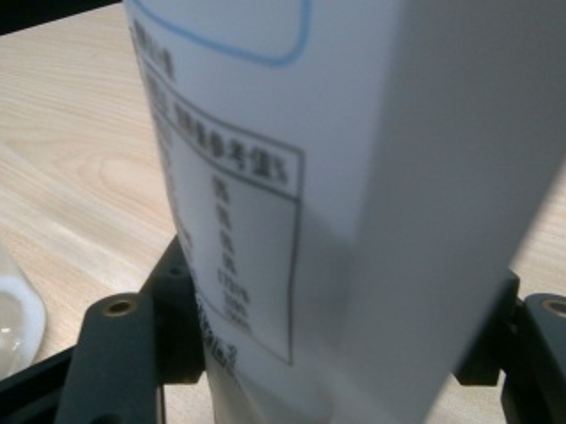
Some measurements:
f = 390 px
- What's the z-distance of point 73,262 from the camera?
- Point 73,262 sits about 181 millimetres away.
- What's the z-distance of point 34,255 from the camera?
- Point 34,255 sits about 186 millimetres away.
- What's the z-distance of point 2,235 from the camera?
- Point 2,235 sits about 197 millimetres away.
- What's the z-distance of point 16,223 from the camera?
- Point 16,223 sits about 205 millimetres away.
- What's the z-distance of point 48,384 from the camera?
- Point 48,384 sits about 63 millimetres away.
